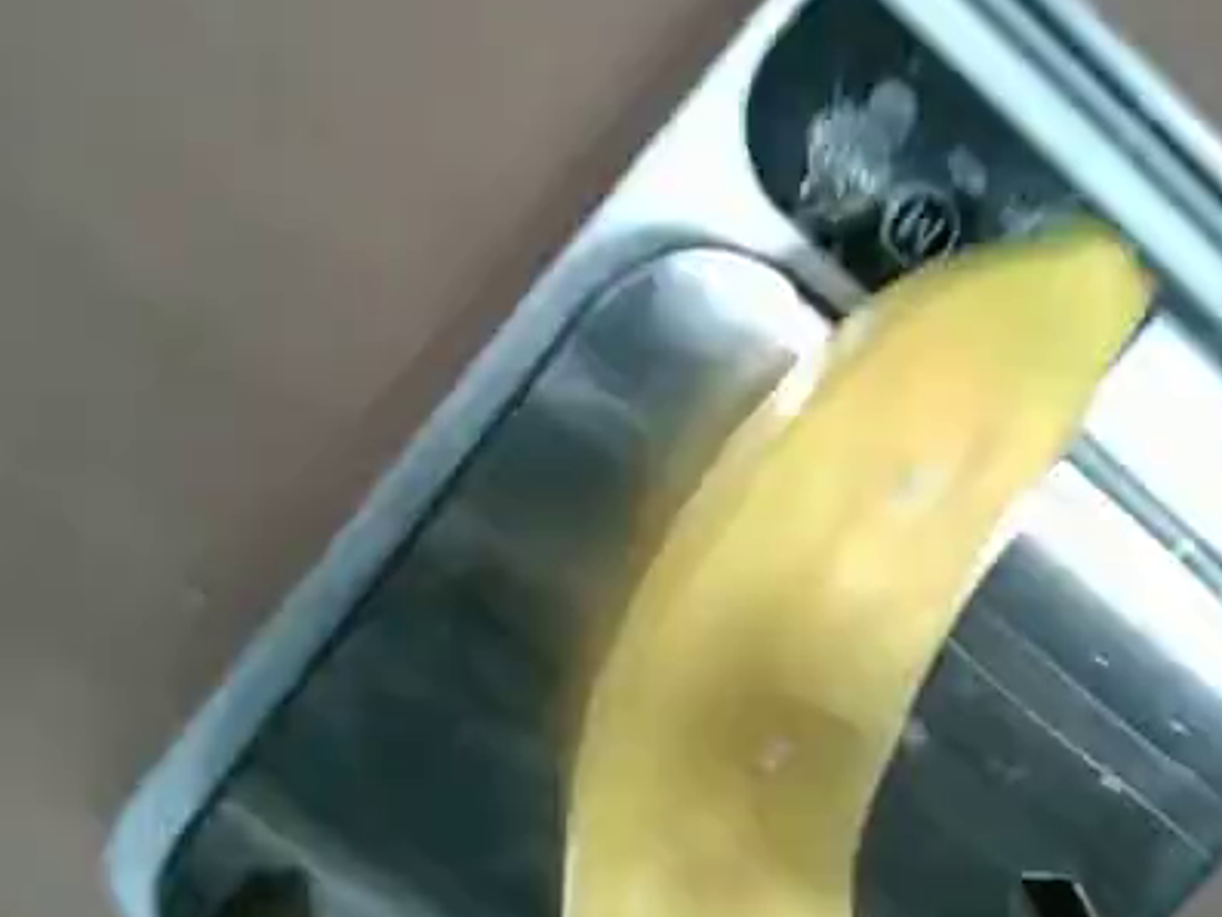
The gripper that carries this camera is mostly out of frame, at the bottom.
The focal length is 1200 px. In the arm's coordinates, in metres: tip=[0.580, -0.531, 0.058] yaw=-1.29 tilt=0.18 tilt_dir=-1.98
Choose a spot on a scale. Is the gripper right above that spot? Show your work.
Scale: pixel (432, 675)
Spot straight below the gripper: (666, 878)
Error right in the picture ≈ -0.033 m
Error up in the picture ≈ 0.017 m
Picture right, in the arm's axes = (cos(yaw), sin(yaw)) = (cos(-1.29), sin(-1.29)) = (0.277, -0.961)
Picture up, in the arm's axes = (-sin(yaw), cos(yaw)) = (0.961, 0.277)
Move = error right * picture right + error up * picture up = -0.033 * (0.277, -0.961) + 0.017 * (0.961, 0.277) = (0.007, 0.036) m
New position = tip + move = (0.580, -0.531) + (0.007, 0.036) = (0.587, -0.495) m
Distance to move = sqrt(0.007^2 + 0.036^2) = 0.037 m
Lined up (within 0.02 m)? 0.037 >= 0.02, so no
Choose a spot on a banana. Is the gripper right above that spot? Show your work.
Banana: pixel (774, 770)
Spot straight below the gripper: (666, 878)
Error right in the picture ≈ 0.015 m
Error up in the picture ≈ 0.013 m
Picture right, in the arm's axes = (cos(yaw), sin(yaw)) = (cos(-1.29), sin(-1.29)) = (0.277, -0.961)
Picture up, in the arm's axes = (-sin(yaw), cos(yaw)) = (0.961, 0.277)
Move = error right * picture right + error up * picture up = 0.015 * (0.277, -0.961) + 0.013 * (0.961, 0.277) = (0.017, -0.011) m
New position = tip + move = (0.580, -0.531) + (0.017, -0.011) = (0.597, -0.542) m
Distance to move = sqrt(0.017^2 + (-0.011)^2) = 0.02025 m
Lined up (within 0.02 m)? 0.02025 >= 0.02, so no
